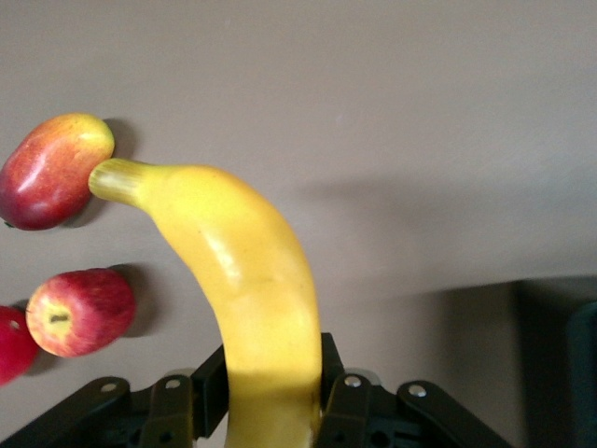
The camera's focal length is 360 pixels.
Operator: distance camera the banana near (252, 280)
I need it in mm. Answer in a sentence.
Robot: The z-distance from the camera to the banana near (252, 280) is 117 millimetres.
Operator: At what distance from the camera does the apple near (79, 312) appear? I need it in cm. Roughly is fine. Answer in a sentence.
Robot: The z-distance from the camera to the apple near (79, 312) is 27 centimetres.
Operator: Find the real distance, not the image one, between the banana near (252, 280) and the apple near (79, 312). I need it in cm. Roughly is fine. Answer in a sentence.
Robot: The distance of the banana near (252, 280) from the apple near (79, 312) is about 22 centimetres.
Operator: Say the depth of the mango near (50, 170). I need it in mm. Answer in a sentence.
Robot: The estimated depth of the mango near (50, 170) from the camera is 286 millimetres.
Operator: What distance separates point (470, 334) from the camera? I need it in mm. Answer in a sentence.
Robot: In camera coordinates, point (470, 334) has a depth of 279 millimetres.
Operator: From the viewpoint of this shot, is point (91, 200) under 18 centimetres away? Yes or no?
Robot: No
